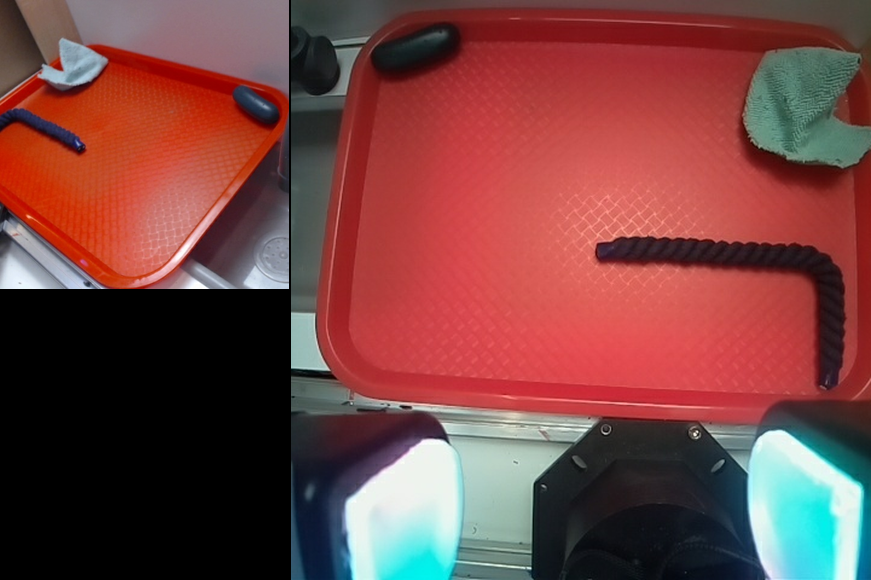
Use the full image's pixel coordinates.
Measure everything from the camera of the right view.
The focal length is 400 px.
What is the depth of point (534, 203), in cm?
29.7
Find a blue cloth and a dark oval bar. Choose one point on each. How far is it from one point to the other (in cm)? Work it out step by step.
Blue cloth: pixel (801, 102), depth ≈ 27.4 cm
Dark oval bar: pixel (416, 50), depth ≈ 29.7 cm
Difference across the image ≈ 29.1 cm
Depth difference = 29.7 - 27.4 = 2.3 cm
Straight-line distance = √(difference across the image² + depth difference²) = √(29.1² + 2.3²) = 29.2 cm
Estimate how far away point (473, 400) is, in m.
0.275
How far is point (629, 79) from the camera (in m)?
0.306
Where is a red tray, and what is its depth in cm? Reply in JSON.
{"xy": [488, 242], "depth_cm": 29.5}
